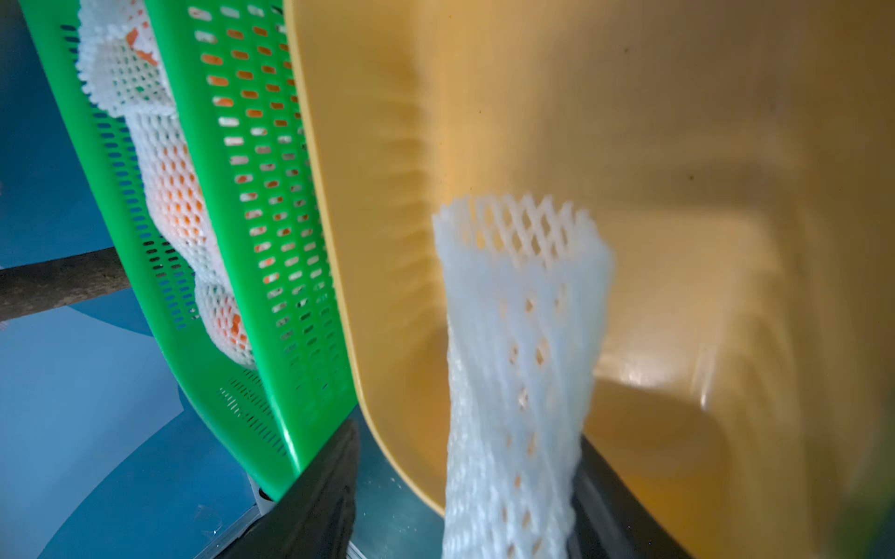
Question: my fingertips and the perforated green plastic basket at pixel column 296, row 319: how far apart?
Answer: Approx. 9.1 cm.

